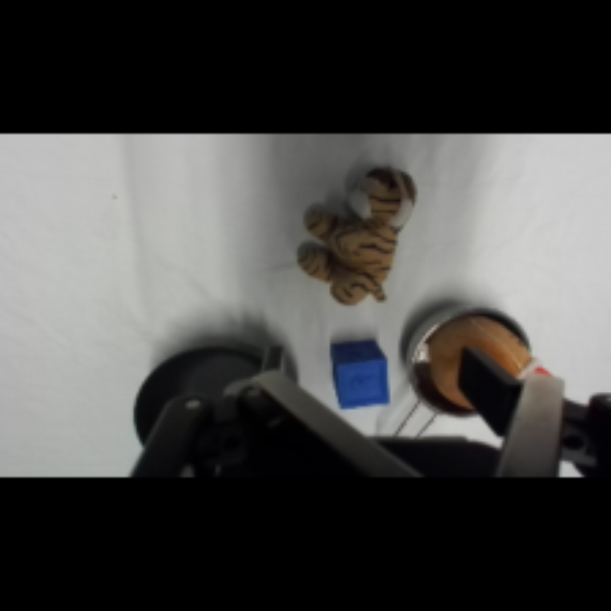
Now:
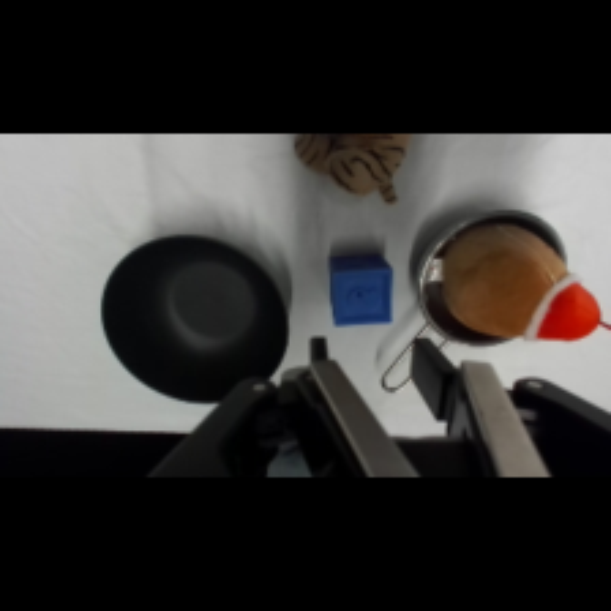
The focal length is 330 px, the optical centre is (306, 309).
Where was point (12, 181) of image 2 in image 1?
[48, 298]
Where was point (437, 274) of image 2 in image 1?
[424, 355]
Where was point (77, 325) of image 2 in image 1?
[100, 418]
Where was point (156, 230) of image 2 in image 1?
[178, 332]
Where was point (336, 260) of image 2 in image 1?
[337, 348]
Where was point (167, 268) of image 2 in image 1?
[187, 364]
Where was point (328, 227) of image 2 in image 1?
[328, 321]
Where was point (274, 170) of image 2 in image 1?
[280, 278]
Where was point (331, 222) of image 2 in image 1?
[330, 316]
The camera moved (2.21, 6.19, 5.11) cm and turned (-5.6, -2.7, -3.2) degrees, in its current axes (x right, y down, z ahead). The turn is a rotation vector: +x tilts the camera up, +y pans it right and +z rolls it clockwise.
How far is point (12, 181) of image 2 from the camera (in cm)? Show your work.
Same point in image 1: (48, 298)
Lens distortion: small
Corrected for the turn = (48, 298) rotated by (5.6, 2.7, 3.2) degrees = (72, 253)
Shift in y = 253 - 181 = 72 px
Pixels from centre = 253 - 309 = -56 px
Depth = (focal length * move down - pixels from centre * move ahead) / shift = (330 * 6.19 - (-56) * 5.11) / 72 = (2042.7 - (-286.16)) / 72 = 2328.86 / 72 = 32.3 cm
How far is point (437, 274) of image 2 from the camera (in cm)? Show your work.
Same point in image 1: (424, 355)
Lens distortion: small
Corrected for the turn = (424, 355) rotated by (5.6, 2.7, 3.2) degrees = (439, 330)
Shift in y = 330 - 274 = 56 px
Pixels from centre = 330 - 309 = 21 px
Depth = (focal length * move down - pixels from centre * move ahead) / shift = (330 * 6.19 - 21 * 5.11) / 56 = (2042.7 - 107.31) / 56 = 1935.39 / 56 = 34.6 cm
